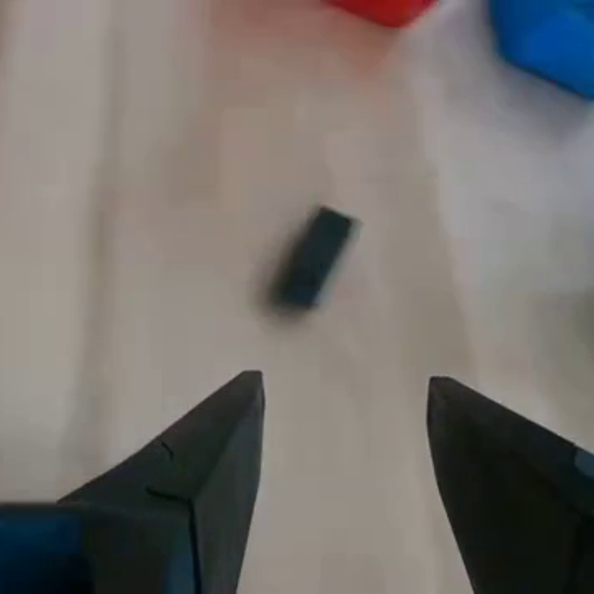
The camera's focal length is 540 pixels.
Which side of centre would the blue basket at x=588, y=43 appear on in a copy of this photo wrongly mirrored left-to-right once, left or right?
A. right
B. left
B

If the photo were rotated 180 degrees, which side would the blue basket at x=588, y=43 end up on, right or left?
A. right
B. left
B

